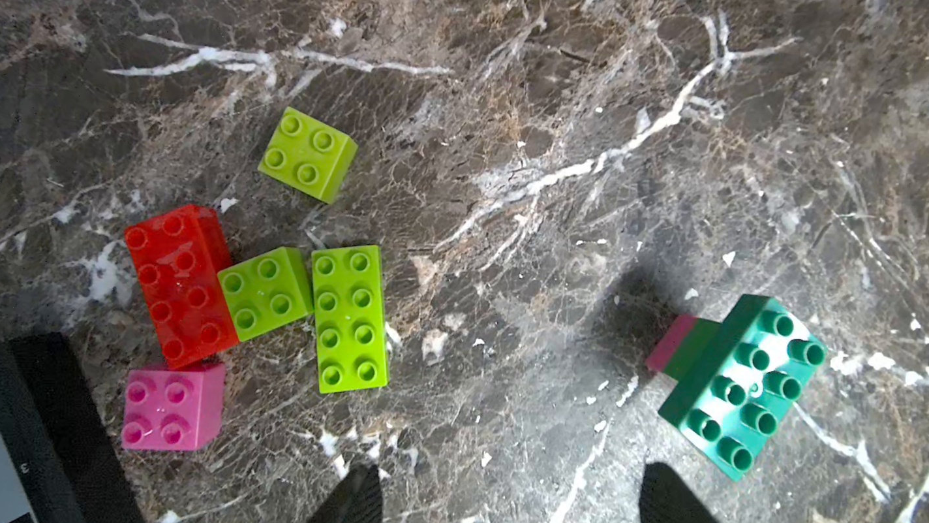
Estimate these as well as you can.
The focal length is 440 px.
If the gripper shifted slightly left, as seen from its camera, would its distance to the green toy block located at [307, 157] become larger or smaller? smaller
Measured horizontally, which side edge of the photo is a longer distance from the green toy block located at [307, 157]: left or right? right
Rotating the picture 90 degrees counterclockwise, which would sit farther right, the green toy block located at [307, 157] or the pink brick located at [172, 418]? the pink brick
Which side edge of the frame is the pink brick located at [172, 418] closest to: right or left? left
